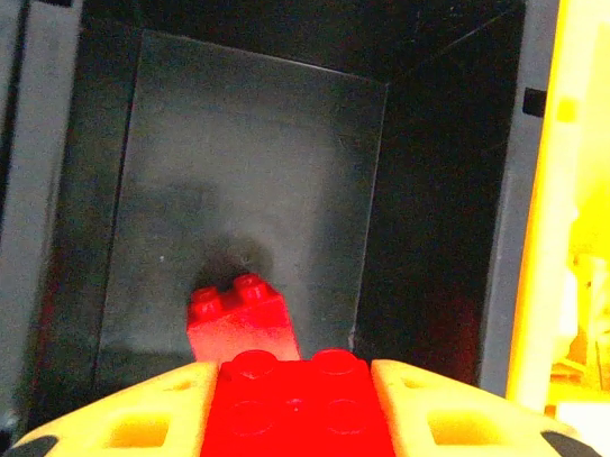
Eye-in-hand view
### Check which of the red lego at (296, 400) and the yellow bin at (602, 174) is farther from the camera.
The yellow bin.

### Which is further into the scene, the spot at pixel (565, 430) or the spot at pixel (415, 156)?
The spot at pixel (415, 156).

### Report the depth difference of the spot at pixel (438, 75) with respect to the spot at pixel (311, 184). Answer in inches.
-1.1 in.

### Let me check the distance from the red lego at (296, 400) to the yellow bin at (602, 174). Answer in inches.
7.9 in.

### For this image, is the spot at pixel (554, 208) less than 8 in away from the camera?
Yes.

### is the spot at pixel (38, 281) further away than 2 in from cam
Yes.

